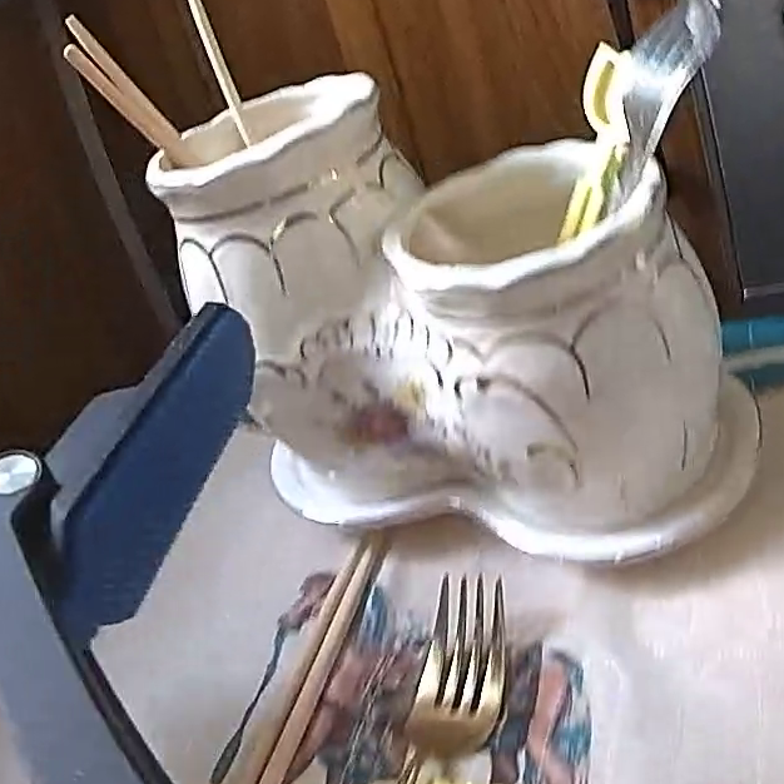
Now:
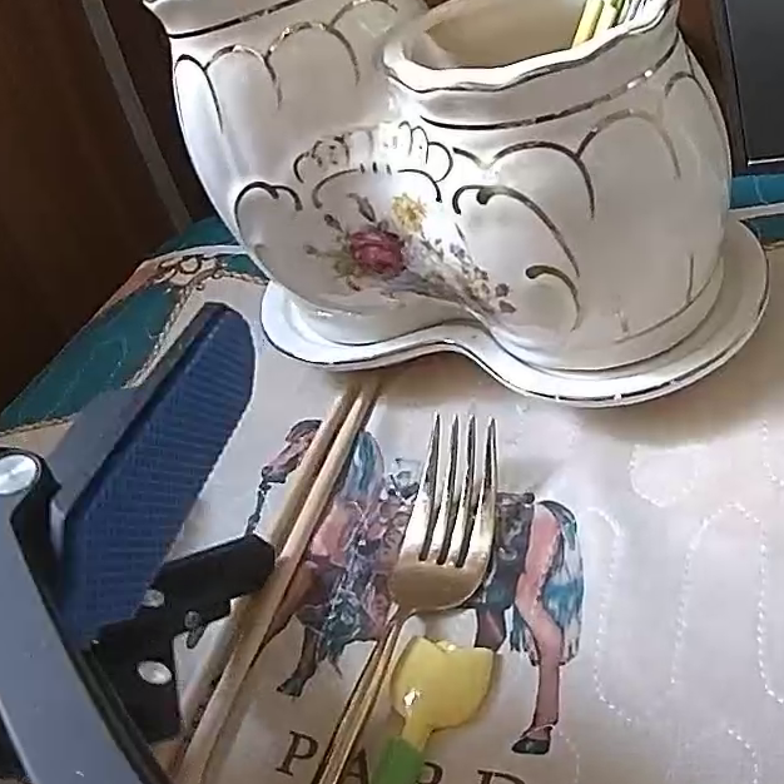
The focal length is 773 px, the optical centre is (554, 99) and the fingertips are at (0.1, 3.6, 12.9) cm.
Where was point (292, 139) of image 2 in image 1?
[297, 322]
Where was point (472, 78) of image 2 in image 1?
[468, 279]
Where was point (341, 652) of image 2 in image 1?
out of view
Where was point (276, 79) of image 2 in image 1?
[279, 266]
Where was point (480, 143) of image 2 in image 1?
[478, 334]
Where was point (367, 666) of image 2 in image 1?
out of view
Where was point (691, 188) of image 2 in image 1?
[683, 366]
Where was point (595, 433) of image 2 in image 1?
[597, 588]
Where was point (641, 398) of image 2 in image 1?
[642, 555]
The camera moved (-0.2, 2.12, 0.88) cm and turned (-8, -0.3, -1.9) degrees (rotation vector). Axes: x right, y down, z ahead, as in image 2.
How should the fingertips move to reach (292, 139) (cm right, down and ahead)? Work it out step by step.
In image 1: (297, 322)
Lens distortion: too large to triangulate
Estimated depth ≈ 20.5 cm
Right of the camera ≈ -7.3 cm
Down from the camera ≈ 1.1 cm
Offset = (right, down, depth) - fingertips = (-7.3, 1.1, 20.5) - (0.1, 3.6, 12.9) = (-7.4, -2.5, 7.6) cm
Between the fingers? no
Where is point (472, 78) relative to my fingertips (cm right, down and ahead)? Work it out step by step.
In image 1: (468, 279)
Lens distortion: small
Without the rotation = (468, 279) rotated by (8, 0.3, 1.9) degrees = (470, 165)
Parallax in y = 165 - 78 = 87 px
Pixels from centre = 165 - 99 = 66 px
Depth = (focal length × move down - pixels from centre × move ahead) / parallax = (773 × 2.12 - 66 × 0.88) / 87 = (1638.76 - 58.08) / 87 = 1580.68 / 87 = 18.2 cm
Right of the camera = (x - centre x) × depth / focal length = (472 - 554) × 18.2 / 773 = -1.9 cm
Down from the camera = (y - centre y) × depth / focal length = (78 - 99) × 18.2 / 773 = -0.5 cm
Offset = (right, down, depth) - fingertips = (-1.9, -0.5, 18.2) - (0.1, 3.6, 12.9) = (-2.0, -4.1, 5.3) cm
Between the fingers? no
